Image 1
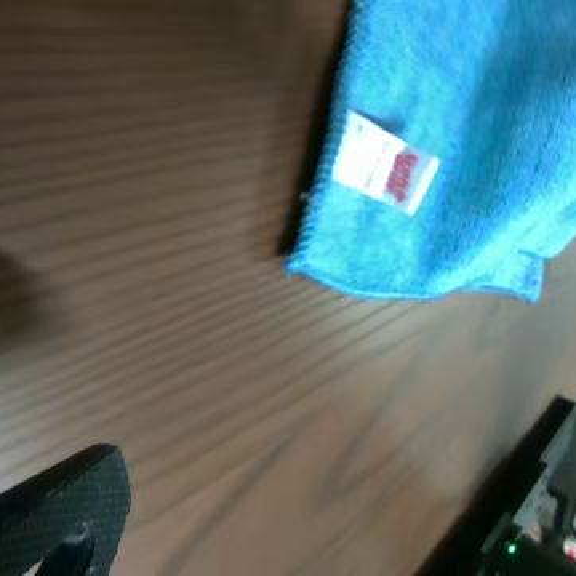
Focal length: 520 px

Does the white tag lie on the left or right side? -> Right.
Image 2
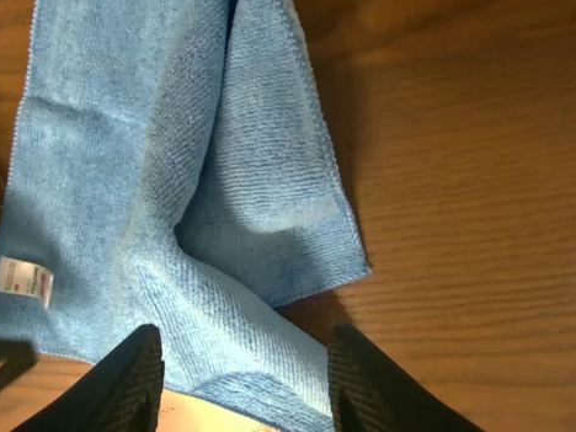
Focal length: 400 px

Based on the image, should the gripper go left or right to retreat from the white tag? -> Right.
